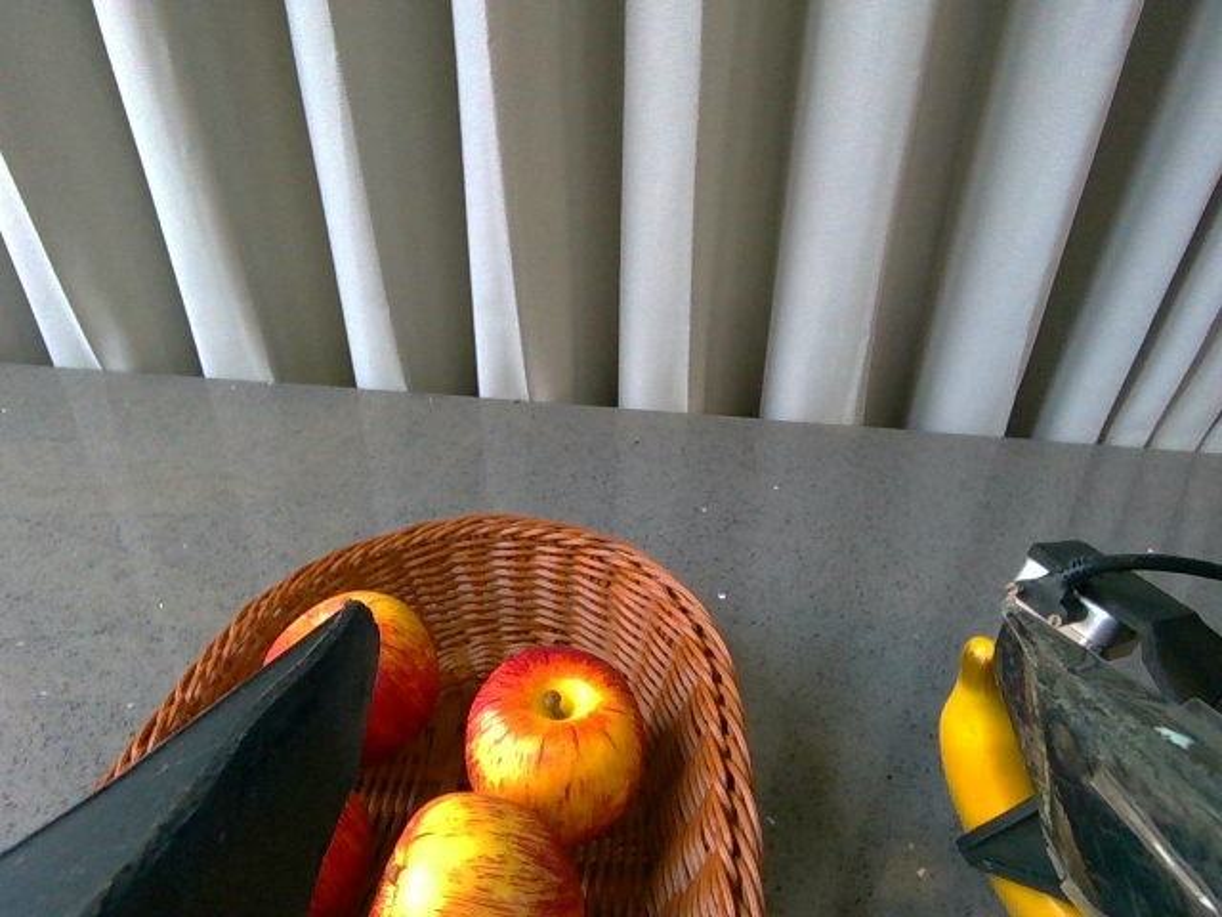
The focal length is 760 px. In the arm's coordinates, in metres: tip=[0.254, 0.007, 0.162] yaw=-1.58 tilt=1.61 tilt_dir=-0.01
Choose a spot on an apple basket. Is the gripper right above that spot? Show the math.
Apple basket: at (711, 765)
Going straight down, the gripper lands: below the image
Gap right in the image ≈ 0.035 m
Gap up in the image ≈ 0.120 m
Image right, in the arm's axes = (cos(yaw), sin(yaw)) = (cos(-1.58), sin(-1.58)) = (-0.009, -1.000)
Image up, in the arm's axes = (-sin(yaw), cos(yaw)) = (1.000, -0.009)
Move = gap right * image right + gap up * image up = 0.035 * (-0.009, -1.000) + 0.120 * (1.000, -0.009) = (0.120, -0.036) m
Goal = tip + move = (0.254, 0.007) + (0.120, -0.036) = (0.374, -0.029) m
Distance to move = sqrt(0.120^2 + (-0.036)^2) = 0.125 m
Lined up (within 0.02 m)? 0.125 >= 0.02, so no
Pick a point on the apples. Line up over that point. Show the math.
Apples: at (554, 736)
Going straight down, the gripper lands: below the image
Gap right in the image ≈ -0.024 m
Gap up in the image ≈ 0.121 m
Image right, in the arm's axes = (cos(yaw), sin(yaw)) = (cos(-1.58), sin(-1.58)) = (-0.009, -1.000)
Image up, in the arm's axes = (-sin(yaw), cos(yaw)) = (1.000, -0.009)
Move = gap right * image right + gap up * image up = -0.024 * (-0.009, -1.000) + 0.121 * (1.000, -0.009) = (0.121, 0.023) m
Goal = tip + move = (0.254, 0.007) + (0.121, 0.023) = (0.375, 0.030) m
Distance to move = sqrt(0.121^2 + 0.023^2) = 0.123 m
Lined up to begin with (within 0.02 m)? 0.123 >= 0.02, so no
